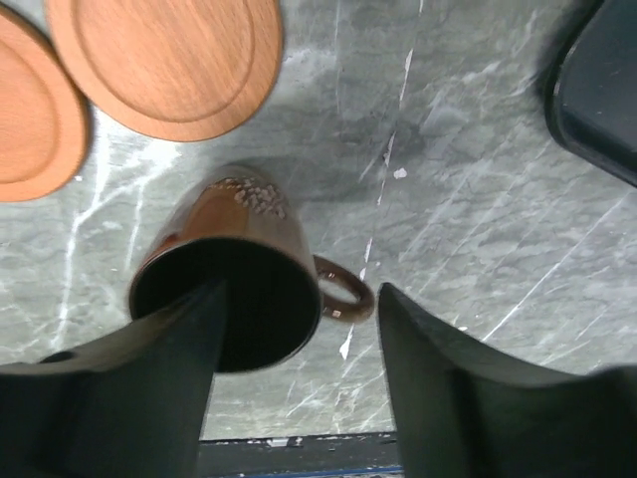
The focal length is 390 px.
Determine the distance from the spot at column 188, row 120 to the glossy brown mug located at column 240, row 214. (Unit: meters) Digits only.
0.069
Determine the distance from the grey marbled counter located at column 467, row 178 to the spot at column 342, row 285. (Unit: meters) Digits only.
0.101
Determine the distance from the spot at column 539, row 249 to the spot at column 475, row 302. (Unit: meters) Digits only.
0.055
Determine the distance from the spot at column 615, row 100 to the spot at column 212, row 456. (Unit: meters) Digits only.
0.392
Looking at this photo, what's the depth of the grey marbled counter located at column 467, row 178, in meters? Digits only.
0.217
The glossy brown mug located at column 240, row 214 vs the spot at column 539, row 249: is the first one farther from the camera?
nope
